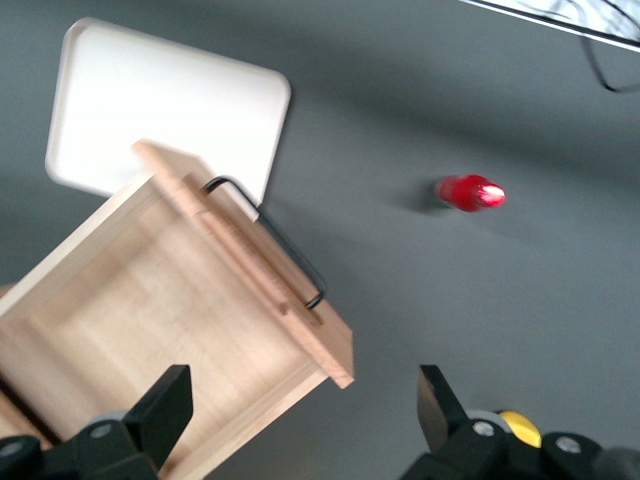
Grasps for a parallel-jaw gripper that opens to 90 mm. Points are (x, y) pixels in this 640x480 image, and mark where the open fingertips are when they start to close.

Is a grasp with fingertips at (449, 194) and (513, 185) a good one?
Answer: Yes

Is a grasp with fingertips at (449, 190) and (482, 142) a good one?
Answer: No

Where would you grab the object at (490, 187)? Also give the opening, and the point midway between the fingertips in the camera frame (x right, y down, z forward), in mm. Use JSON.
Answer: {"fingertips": [[464, 216], [497, 169]], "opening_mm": 69, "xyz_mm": [194, -58, 477]}

